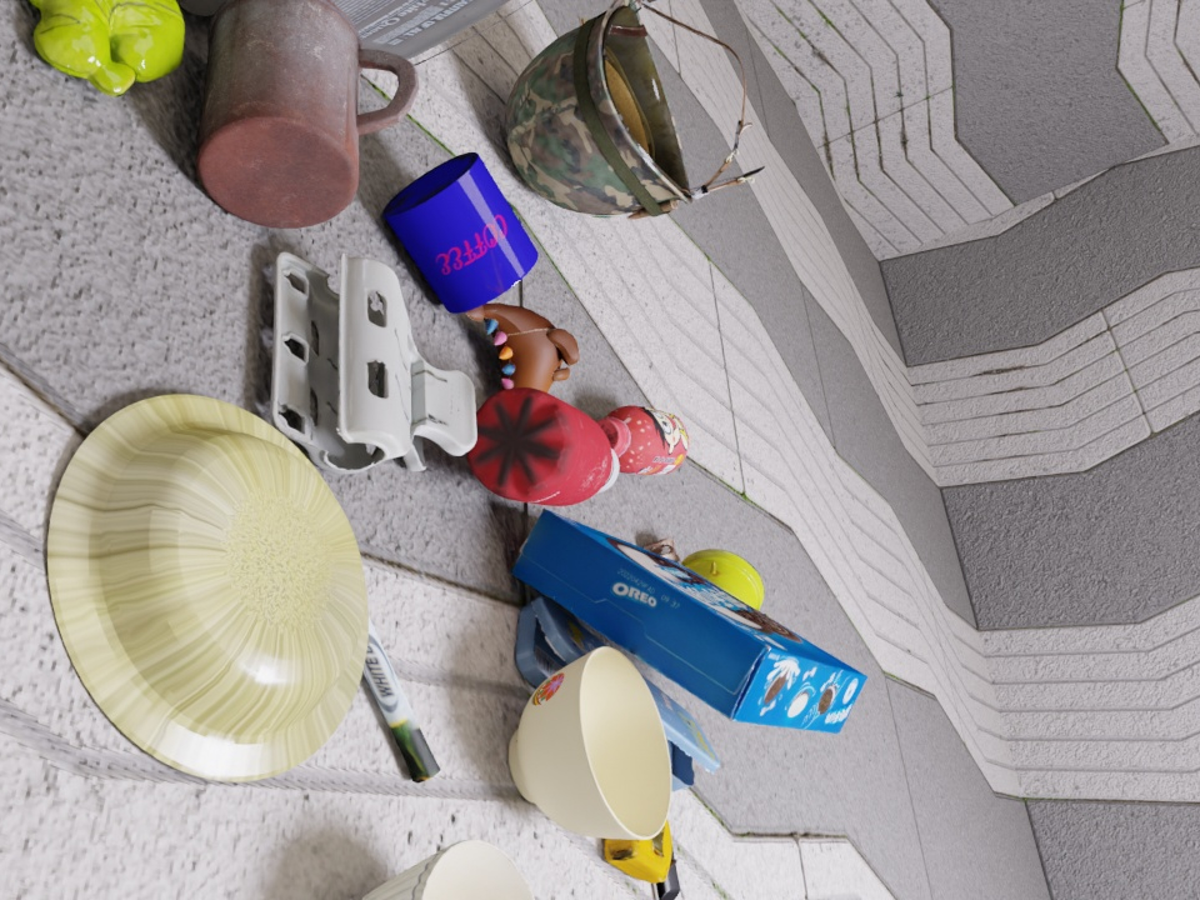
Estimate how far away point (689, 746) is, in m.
0.803
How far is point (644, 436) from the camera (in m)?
0.984
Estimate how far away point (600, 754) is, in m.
0.684
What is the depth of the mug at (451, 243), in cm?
83.3
